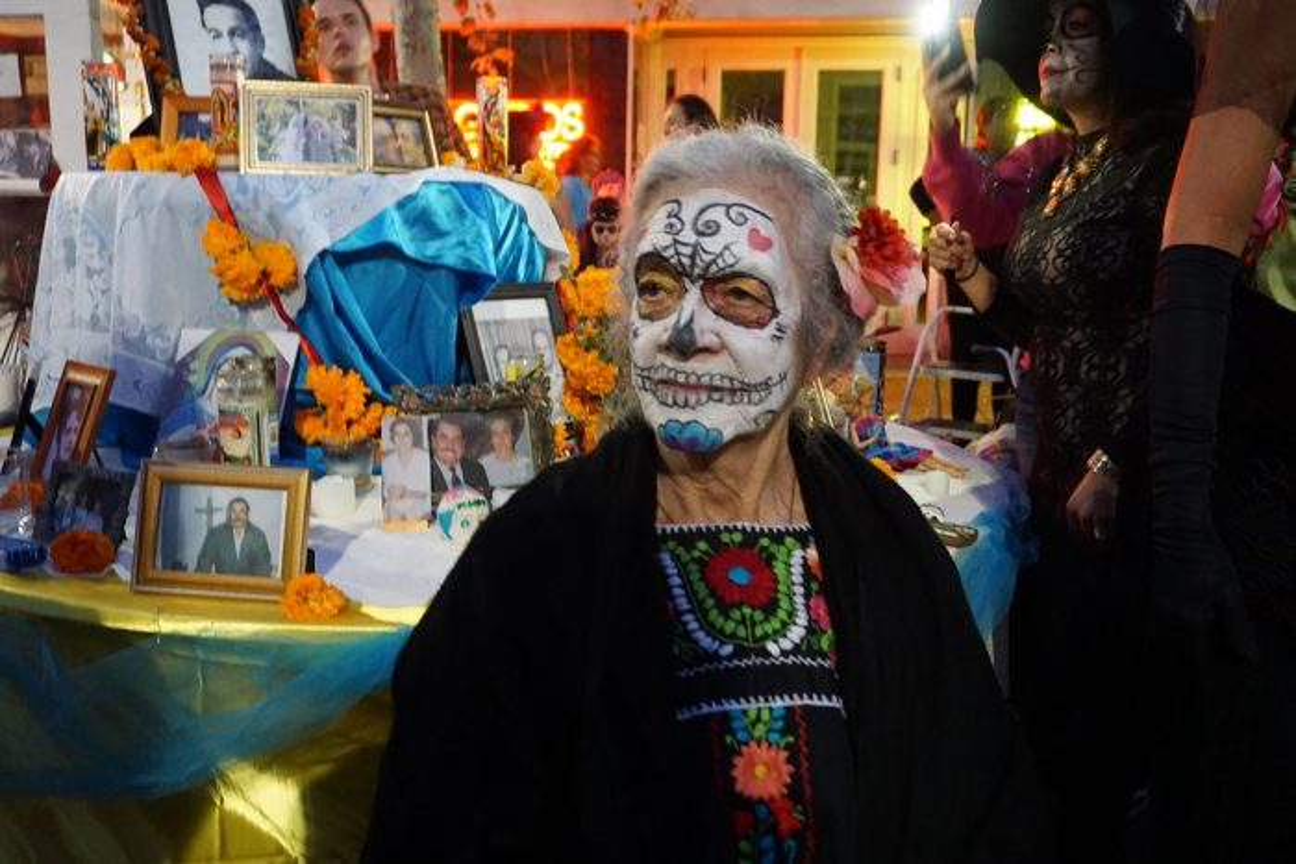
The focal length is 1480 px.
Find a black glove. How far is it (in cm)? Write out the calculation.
Location: (1189, 443)
Edges: (1185, 246), (1196, 628)
Size in the image = √((1196 − 1185)² + (628 − 246)²) = 382 px
True size ≈ 46.6 cm
Distance = focal length × true size ÷ size in the image = 1480 × 46.6 ÷ 382 = 180.5 cm
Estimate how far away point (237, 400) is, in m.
2.387
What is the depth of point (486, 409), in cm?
237.4
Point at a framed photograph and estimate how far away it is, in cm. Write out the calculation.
Location: (221, 530)
Edges: (136, 535), (306, 522)
Size in the image = √((306 − 136)² + (535 − 522)²) = 170 px
True size ≈ 23.6 cm
Distance = focal length × true size ÷ size in the image = 1480 × 23.6 ÷ 170 = 205.5 cm
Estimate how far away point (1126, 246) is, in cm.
212.9
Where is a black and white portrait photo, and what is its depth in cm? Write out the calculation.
Location: (221, 530)
Edges: (158, 526), (282, 533)
Size in the image = √((282 − 158)² + (533 − 526)²) = 124 px
True size ≈ 17.2 cm
Distance = focal length × true size ÷ size in the image = 1480 × 17.2 ÷ 124 = 205.3 cm
